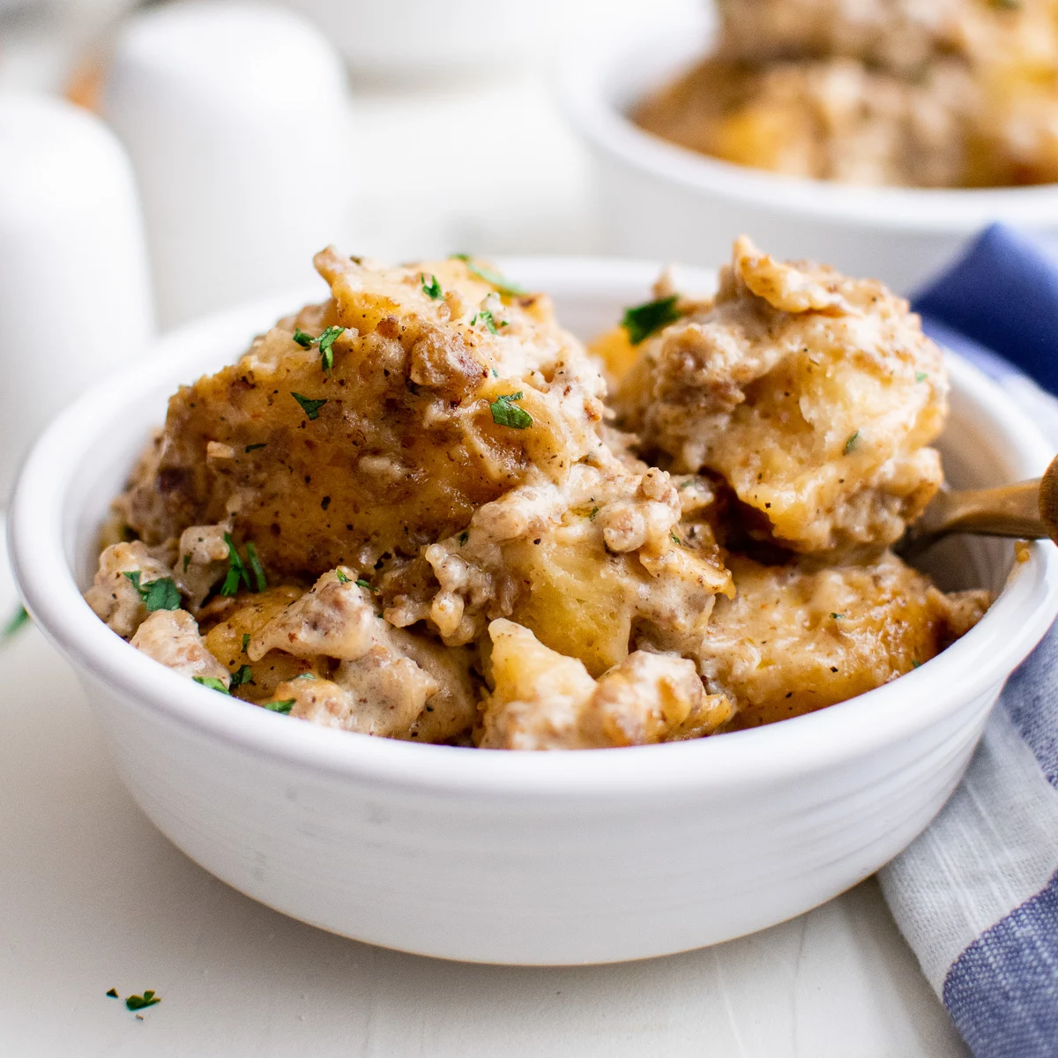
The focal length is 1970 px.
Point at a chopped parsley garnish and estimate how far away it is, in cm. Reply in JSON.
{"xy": [490, 276], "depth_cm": 31.4}
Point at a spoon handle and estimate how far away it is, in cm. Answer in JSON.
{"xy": [986, 512], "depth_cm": 29.9}
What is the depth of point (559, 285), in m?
0.360
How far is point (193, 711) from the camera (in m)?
0.252
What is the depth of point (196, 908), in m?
0.286
